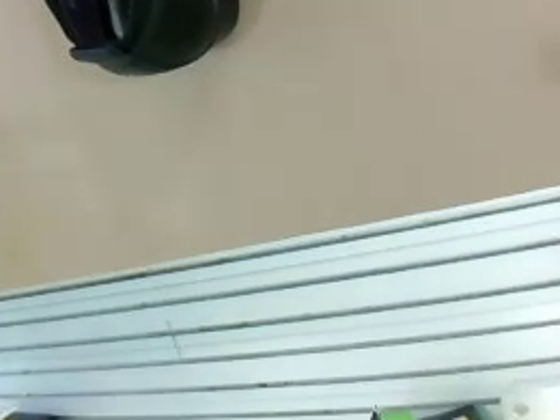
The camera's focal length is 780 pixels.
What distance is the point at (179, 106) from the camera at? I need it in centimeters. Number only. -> 45.8
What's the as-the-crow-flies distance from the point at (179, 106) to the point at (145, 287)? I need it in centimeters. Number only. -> 28.8
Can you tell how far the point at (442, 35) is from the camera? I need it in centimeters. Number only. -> 37.9
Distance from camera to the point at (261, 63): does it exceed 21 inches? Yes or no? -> No.
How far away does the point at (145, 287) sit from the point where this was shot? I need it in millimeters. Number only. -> 706
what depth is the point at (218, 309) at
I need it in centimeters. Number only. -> 67.8
